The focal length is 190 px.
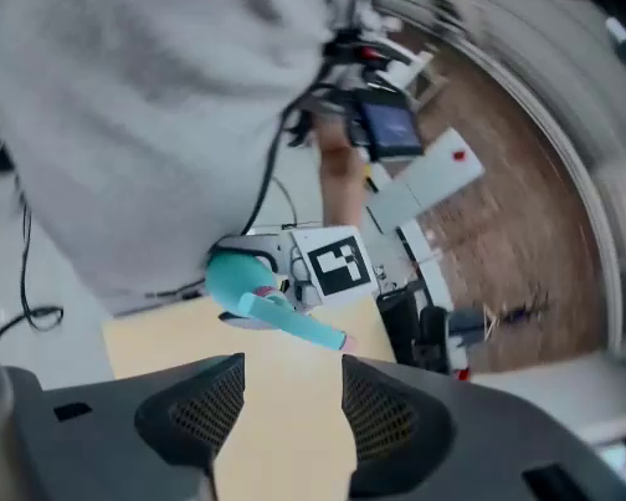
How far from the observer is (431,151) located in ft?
6.128

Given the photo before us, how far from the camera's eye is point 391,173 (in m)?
2.858

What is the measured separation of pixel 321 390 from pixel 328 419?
120 mm

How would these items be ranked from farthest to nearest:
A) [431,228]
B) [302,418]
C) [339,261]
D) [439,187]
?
[431,228] > [439,187] > [302,418] > [339,261]

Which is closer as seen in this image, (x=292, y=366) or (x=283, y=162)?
(x=292, y=366)

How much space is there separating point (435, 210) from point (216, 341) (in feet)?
9.831

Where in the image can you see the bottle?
(236, 277)

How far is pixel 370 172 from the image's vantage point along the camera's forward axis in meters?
3.027

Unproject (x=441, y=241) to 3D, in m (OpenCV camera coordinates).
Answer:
(1.863, -0.147, 2.499)

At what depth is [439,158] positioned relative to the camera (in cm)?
183.4

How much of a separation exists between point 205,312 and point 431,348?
85.1cm

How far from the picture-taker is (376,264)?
230.0 cm

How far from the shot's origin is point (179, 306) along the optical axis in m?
0.446

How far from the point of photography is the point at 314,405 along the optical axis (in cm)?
53.6

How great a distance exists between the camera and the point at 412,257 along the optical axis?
9.283 ft

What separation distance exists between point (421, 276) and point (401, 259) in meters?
0.498

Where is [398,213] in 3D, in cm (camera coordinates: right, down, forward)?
(111.1, -49.1, 237.4)

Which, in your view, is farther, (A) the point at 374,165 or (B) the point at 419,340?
(A) the point at 374,165
